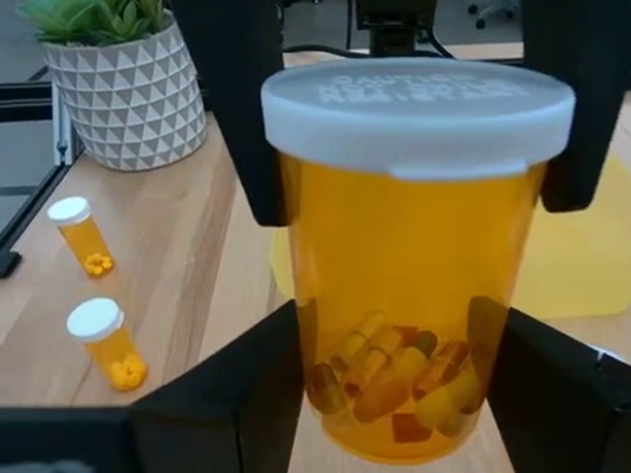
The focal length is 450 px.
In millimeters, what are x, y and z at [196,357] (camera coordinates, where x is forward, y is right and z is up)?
(299, -77, -79)

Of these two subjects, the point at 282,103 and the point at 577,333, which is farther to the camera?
the point at 577,333

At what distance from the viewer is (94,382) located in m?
0.292

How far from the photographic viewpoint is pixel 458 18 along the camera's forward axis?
3.271 meters

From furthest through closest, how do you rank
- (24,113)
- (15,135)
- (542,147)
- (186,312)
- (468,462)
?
1. (15,135)
2. (24,113)
3. (186,312)
4. (468,462)
5. (542,147)

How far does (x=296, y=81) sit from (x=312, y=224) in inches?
0.89

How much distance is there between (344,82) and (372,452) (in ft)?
0.223

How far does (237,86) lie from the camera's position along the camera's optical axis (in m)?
0.071

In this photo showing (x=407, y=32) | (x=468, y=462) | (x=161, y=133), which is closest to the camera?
(x=468, y=462)

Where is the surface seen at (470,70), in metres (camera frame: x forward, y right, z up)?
(0.077, 0.027, 0.029)

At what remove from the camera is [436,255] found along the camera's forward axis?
0.214ft

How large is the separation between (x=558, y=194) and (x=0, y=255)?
426mm

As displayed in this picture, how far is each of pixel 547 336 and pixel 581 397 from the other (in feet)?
0.062

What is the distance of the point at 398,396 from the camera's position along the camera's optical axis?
7.7cm

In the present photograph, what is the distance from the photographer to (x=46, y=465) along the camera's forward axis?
0.123 feet

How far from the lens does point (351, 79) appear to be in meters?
0.073

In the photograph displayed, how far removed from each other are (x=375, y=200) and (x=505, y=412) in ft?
0.179

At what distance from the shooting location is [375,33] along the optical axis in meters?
0.518

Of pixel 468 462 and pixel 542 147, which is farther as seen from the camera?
pixel 468 462

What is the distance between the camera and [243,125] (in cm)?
7.2

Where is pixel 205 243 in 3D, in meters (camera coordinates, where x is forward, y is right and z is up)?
(0.382, -0.091, -0.006)

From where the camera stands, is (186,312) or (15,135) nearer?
(186,312)

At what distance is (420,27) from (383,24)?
4.4cm
